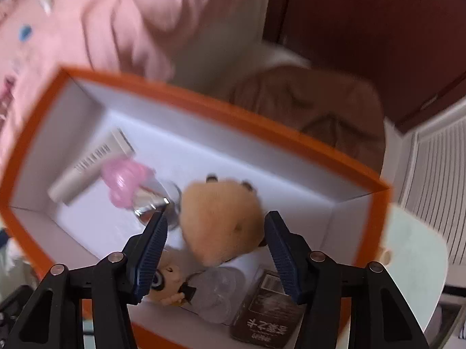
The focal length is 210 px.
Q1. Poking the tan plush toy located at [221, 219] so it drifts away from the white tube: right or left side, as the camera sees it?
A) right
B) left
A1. B)

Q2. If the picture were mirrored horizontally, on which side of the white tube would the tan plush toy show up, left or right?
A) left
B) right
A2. A)

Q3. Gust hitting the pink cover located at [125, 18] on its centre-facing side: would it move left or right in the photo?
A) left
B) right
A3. A)

